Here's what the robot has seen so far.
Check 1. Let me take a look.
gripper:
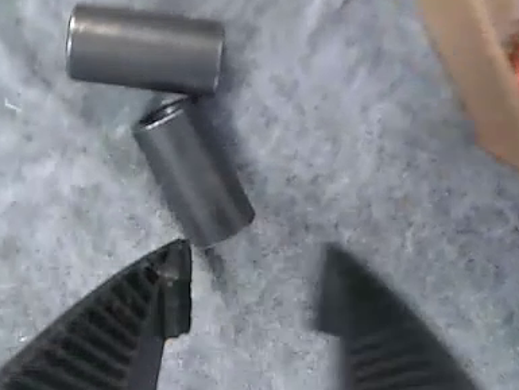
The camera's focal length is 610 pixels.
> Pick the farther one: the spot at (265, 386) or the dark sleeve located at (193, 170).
Depth comparison of the spot at (265, 386) and the dark sleeve located at (193, 170): the farther is the spot at (265, 386).
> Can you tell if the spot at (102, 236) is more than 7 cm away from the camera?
Yes
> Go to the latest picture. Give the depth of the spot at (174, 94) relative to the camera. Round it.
The spot at (174, 94) sits 15 cm from the camera.
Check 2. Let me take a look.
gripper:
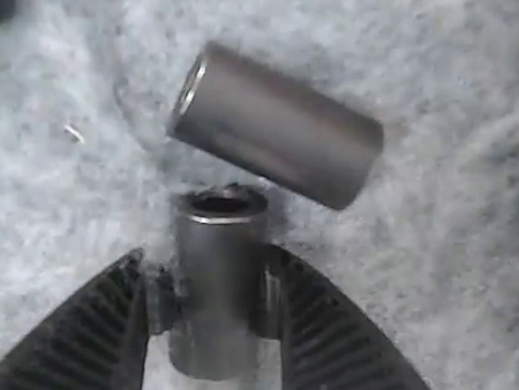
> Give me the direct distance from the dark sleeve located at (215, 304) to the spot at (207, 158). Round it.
From the dark sleeve located at (215, 304) to the spot at (207, 158) it is 3 cm.
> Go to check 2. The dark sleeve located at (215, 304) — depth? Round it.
The camera sees the dark sleeve located at (215, 304) at a depth of 12 cm.
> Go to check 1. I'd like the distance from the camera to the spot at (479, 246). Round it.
The distance between the lens and the spot at (479, 246) is 17 cm.
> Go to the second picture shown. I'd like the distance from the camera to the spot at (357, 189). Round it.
The depth of the spot at (357, 189) is 12 cm.
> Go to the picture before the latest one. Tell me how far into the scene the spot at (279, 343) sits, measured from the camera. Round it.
From where the picture was taken, the spot at (279, 343) is about 17 cm away.
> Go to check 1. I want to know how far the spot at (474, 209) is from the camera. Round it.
The spot at (474, 209) has a depth from the camera of 16 cm.
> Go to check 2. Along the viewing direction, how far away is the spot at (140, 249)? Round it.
Looking through the camera, the spot at (140, 249) is about 13 cm away.
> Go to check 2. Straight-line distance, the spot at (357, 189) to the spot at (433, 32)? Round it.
The straight-line distance between the spot at (357, 189) and the spot at (433, 32) is 3 cm.
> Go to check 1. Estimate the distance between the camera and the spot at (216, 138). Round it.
Looking through the camera, the spot at (216, 138) is about 15 cm away.
